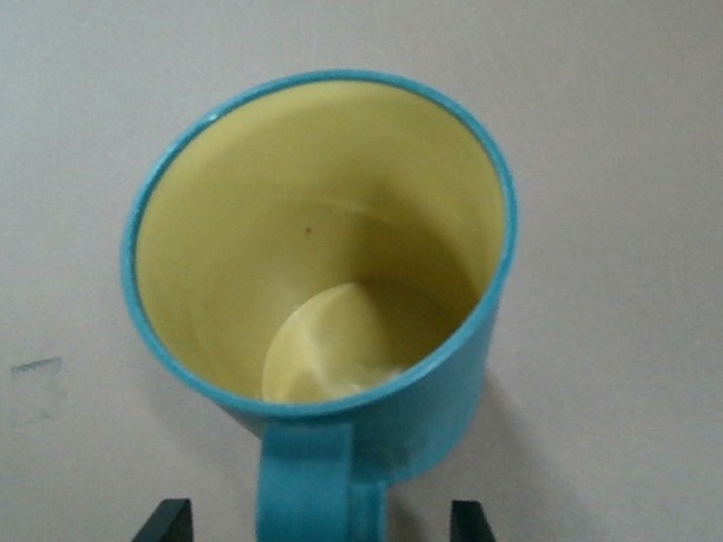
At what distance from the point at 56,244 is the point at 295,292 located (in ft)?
0.37

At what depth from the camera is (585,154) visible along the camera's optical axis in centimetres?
24.5

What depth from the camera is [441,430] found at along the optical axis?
157 mm

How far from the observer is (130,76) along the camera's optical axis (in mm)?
301

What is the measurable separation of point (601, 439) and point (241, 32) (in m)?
0.24

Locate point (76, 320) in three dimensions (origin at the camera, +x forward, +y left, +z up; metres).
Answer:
(0.235, 0.110, -0.019)

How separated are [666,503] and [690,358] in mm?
49

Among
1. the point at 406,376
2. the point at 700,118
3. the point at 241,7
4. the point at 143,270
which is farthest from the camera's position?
the point at 241,7

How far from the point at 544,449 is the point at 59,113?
261 mm

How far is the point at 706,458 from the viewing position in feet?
0.60

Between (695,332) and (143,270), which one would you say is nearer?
(143,270)

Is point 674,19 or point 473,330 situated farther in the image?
point 674,19

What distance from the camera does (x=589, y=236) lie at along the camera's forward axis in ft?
0.74

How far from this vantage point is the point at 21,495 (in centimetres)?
20.2

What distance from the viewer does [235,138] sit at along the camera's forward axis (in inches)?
5.90

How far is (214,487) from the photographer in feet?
0.65

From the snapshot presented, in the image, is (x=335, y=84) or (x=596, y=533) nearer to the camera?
(x=335, y=84)

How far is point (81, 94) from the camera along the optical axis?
11.76 inches

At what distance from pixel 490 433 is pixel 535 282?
58 mm

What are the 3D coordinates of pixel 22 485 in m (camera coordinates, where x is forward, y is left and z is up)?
(0.204, 0.116, -0.074)

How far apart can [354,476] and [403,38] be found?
23.1 centimetres

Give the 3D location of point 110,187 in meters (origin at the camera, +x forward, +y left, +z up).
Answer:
(0.267, 0.108, 0.036)

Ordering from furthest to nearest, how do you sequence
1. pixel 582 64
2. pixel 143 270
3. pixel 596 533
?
pixel 582 64, pixel 596 533, pixel 143 270
